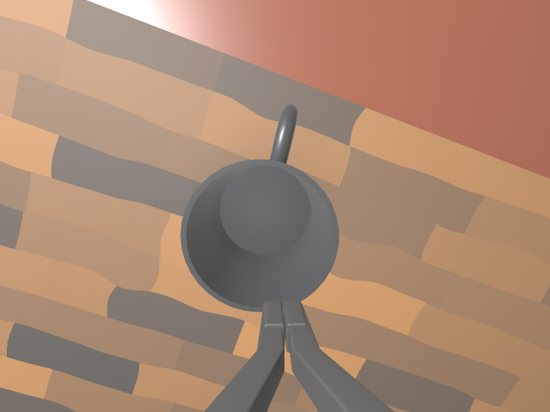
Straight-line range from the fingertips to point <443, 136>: 0.197 metres.
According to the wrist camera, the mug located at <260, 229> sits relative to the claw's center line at 0.015 metres up.
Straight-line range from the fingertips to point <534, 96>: 0.265 metres.
